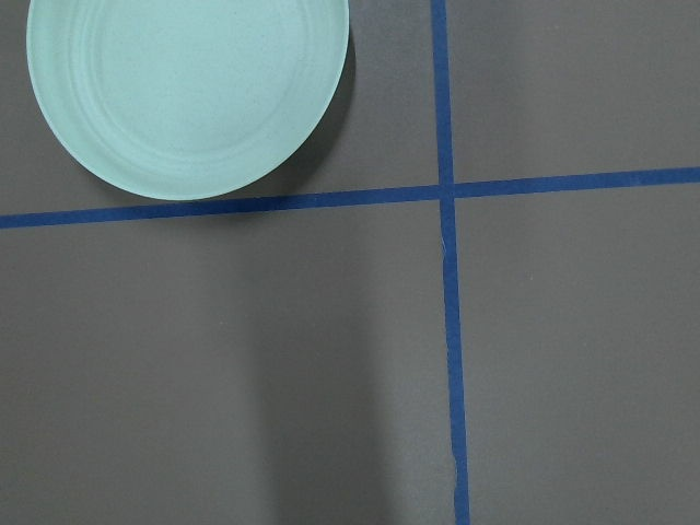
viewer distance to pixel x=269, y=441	370 mm
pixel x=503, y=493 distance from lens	351 mm
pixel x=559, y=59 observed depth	340 mm
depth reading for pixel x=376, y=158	355 mm
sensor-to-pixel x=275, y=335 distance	367 mm
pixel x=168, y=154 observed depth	363 mm
